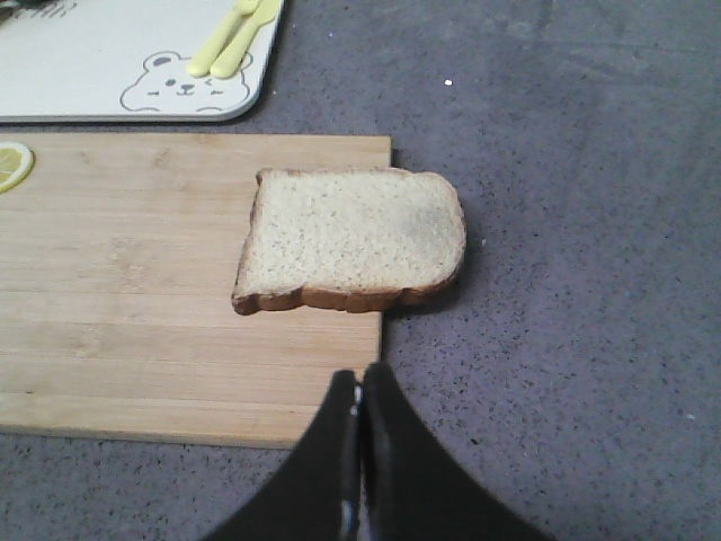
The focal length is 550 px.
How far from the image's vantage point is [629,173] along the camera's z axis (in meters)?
0.407

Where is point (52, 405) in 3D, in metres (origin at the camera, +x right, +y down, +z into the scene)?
(-0.166, 0.080, 0.305)

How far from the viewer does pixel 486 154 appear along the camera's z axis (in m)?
0.428

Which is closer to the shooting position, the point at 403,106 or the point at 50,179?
the point at 50,179

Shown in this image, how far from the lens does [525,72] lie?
48.8 centimetres

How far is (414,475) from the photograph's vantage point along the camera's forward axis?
74 millimetres

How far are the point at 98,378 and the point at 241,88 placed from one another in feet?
0.930

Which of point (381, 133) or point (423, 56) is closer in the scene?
point (381, 133)

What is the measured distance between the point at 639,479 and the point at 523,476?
5.7cm

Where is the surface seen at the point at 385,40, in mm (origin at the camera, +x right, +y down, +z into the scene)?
(28, -208, 533)

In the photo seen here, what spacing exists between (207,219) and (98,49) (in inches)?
11.11

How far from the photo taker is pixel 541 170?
1.358 feet

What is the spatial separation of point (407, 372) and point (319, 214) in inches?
4.48

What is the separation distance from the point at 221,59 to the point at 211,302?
0.894 feet

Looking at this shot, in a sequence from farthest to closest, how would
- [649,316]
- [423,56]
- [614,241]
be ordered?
[423,56] > [614,241] > [649,316]

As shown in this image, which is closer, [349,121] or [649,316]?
[649,316]

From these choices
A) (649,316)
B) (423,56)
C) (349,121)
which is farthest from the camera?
(423,56)

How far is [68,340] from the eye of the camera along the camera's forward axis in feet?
1.078

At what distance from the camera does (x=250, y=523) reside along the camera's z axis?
64 mm

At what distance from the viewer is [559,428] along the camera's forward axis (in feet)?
0.973

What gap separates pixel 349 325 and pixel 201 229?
0.420 feet

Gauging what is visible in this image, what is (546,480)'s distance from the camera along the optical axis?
0.282 meters

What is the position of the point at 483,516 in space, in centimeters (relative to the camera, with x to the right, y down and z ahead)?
(1.5, 3.0, 6.5)
